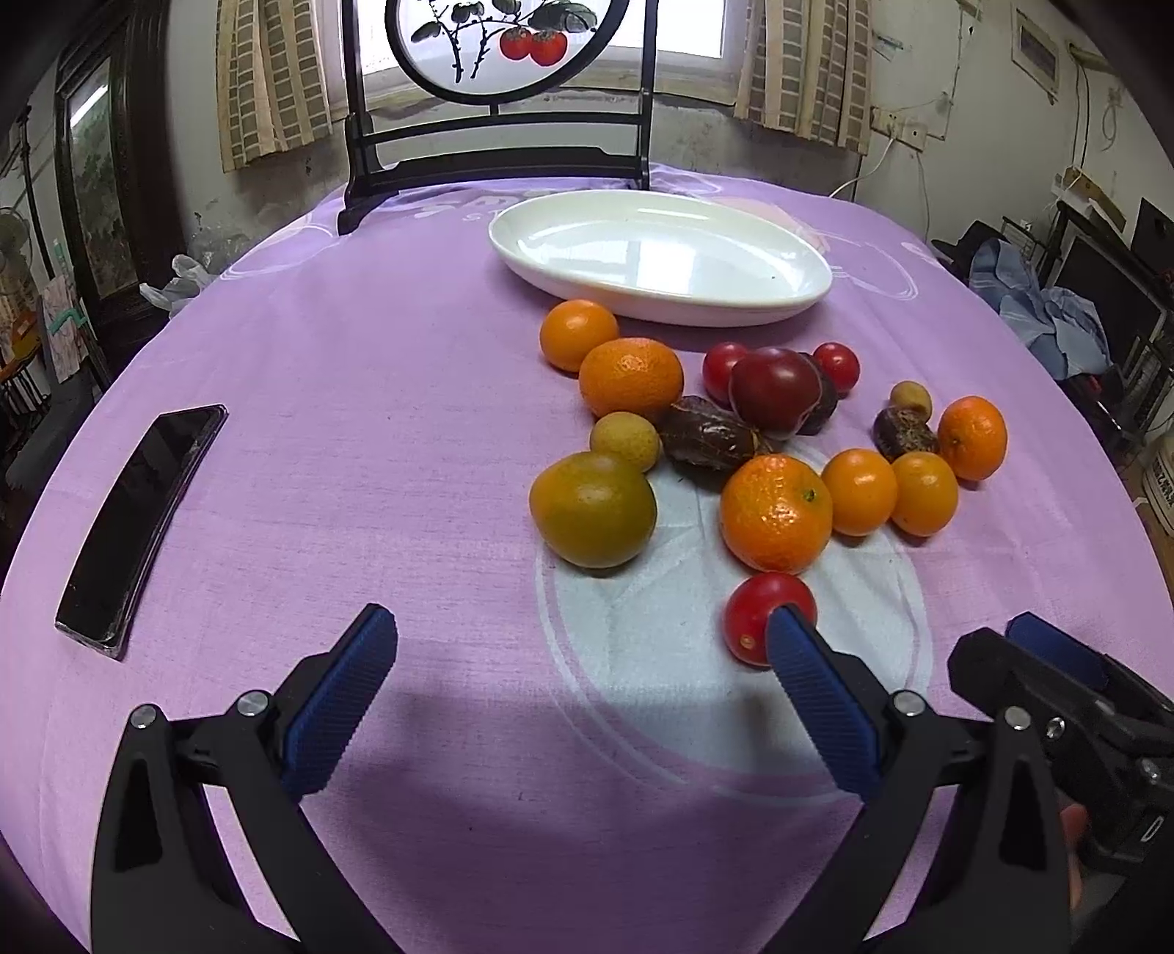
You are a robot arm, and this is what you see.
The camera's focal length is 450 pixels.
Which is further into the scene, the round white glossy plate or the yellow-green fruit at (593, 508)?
I think the round white glossy plate.
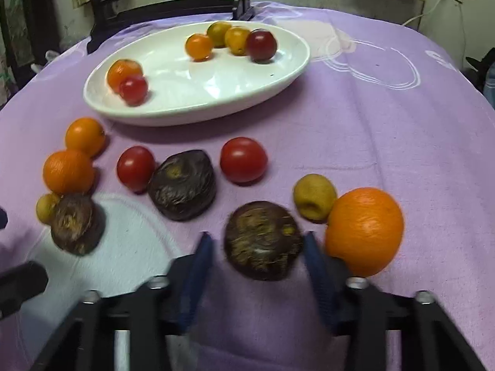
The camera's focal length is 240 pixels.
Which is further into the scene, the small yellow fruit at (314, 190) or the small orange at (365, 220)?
I think the small yellow fruit.
